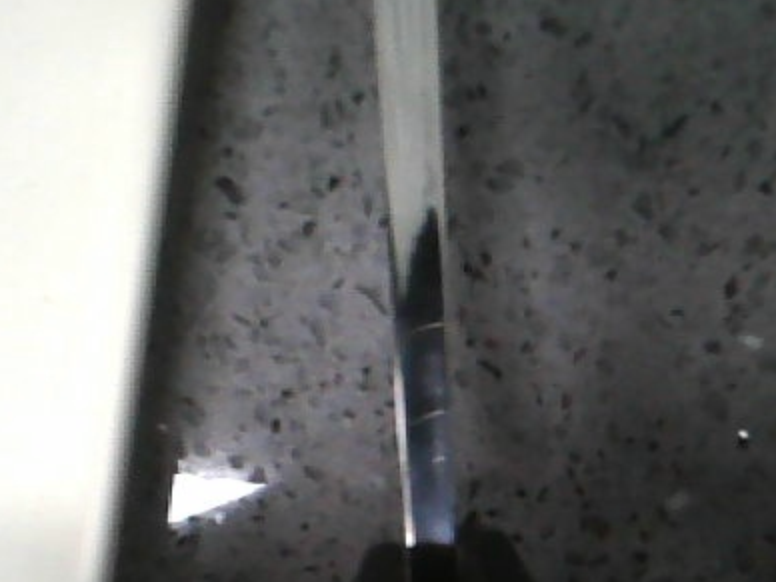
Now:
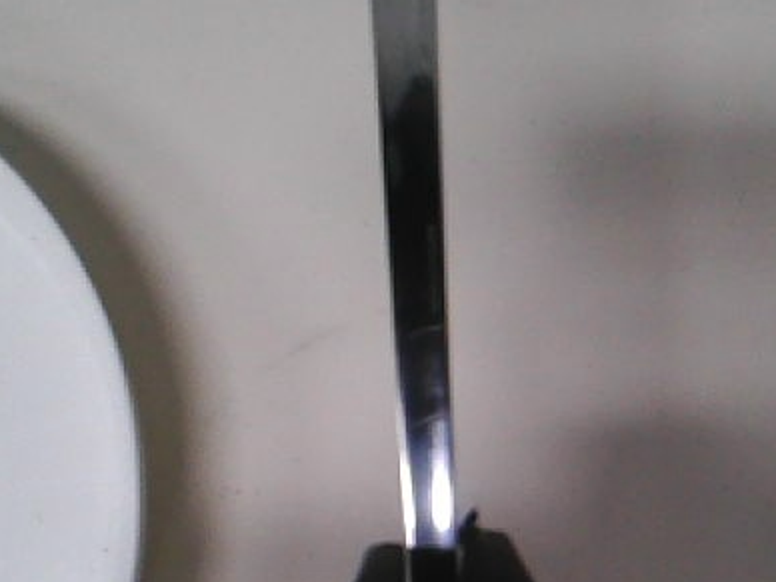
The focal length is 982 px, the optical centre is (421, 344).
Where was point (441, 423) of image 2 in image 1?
moved
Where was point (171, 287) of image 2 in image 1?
out of view
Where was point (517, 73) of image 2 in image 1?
out of view
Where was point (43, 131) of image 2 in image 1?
out of view
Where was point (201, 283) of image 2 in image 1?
out of view
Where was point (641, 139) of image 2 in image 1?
out of view
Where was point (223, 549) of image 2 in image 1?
out of view
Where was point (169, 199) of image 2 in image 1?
out of view
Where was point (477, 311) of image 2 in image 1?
out of view
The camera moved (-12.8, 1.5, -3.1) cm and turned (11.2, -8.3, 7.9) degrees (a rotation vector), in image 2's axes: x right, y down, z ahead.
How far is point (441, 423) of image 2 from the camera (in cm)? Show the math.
In image 1: it moved, so can't triangulate
Depth ≈ 10.3 cm
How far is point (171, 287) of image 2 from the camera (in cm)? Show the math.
In image 1: out of view, so can't triangulate
Depth ≈ 19.9 cm
